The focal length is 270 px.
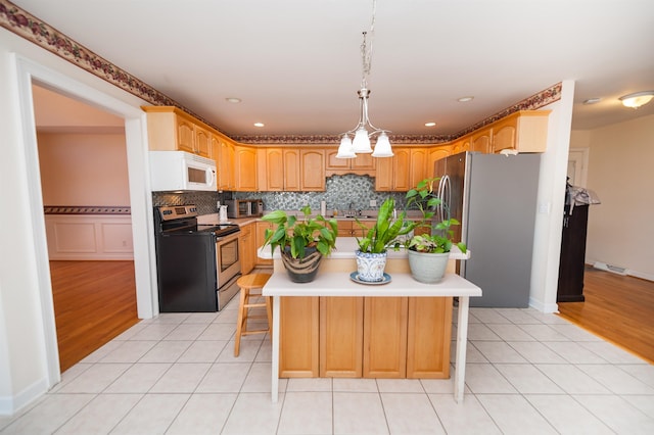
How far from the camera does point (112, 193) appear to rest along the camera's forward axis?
4961mm

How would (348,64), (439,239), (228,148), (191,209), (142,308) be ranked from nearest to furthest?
(439,239) → (348,64) → (142,308) → (191,209) → (228,148)

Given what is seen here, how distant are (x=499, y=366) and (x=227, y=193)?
462 cm

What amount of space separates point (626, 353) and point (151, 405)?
11.6 ft

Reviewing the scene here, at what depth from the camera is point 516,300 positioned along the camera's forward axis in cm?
306

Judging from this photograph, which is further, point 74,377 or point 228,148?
point 228,148

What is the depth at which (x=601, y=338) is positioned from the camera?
2.42 metres

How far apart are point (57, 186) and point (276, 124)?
14.1 ft

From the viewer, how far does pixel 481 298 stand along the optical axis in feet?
10.1

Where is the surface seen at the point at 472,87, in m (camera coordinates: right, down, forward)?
(1.52, -1.36, 2.80)

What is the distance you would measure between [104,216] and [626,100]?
7823 mm

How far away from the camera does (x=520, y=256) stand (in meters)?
3.04

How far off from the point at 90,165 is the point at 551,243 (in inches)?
281

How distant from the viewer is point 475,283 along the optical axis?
3.06 meters

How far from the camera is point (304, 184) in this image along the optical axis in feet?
16.1

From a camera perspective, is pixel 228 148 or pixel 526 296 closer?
pixel 526 296

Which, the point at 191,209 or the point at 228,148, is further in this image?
the point at 228,148

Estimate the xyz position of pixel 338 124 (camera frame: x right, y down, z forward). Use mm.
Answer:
(184, -1461, 4211)

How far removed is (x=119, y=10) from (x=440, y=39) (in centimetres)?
212

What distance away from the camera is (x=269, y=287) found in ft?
5.04

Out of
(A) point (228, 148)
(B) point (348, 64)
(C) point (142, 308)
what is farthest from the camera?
(A) point (228, 148)

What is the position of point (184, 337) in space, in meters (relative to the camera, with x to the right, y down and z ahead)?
(-1.30, 1.09, 2.45)

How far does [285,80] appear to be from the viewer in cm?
263
